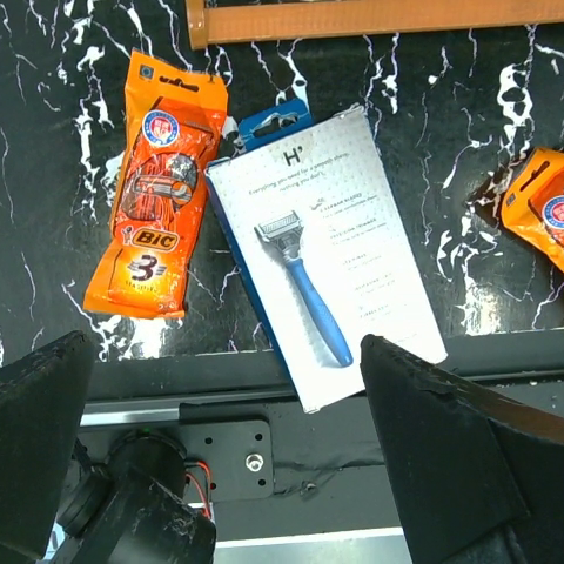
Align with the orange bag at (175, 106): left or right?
Left.
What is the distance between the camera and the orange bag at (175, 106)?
Around 0.316 meters.
